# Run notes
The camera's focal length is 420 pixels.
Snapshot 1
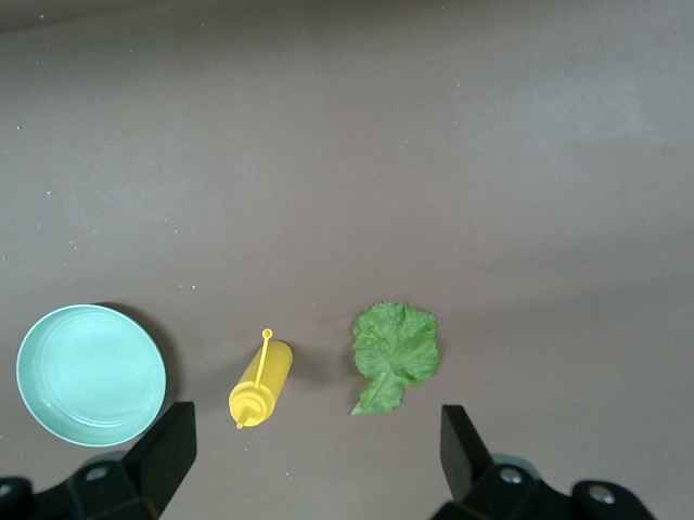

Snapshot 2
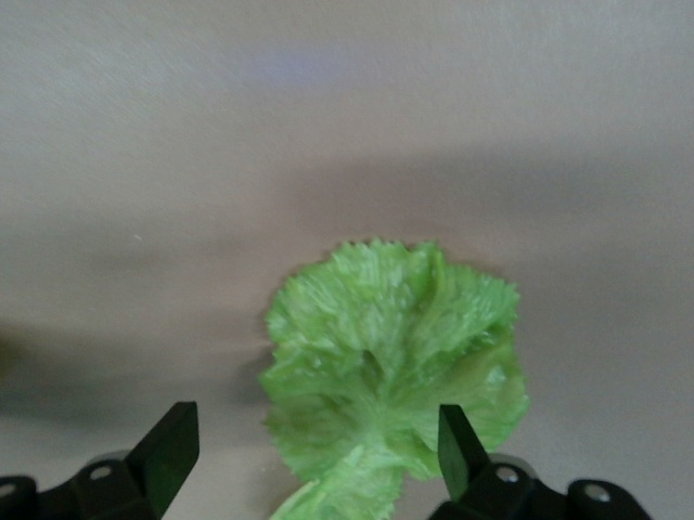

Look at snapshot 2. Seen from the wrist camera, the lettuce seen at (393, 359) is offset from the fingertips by 3.0 cm right.
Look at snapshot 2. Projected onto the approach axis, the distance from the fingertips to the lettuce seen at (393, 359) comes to 2.0 cm.
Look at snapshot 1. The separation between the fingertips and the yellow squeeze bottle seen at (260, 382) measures 29.6 cm.
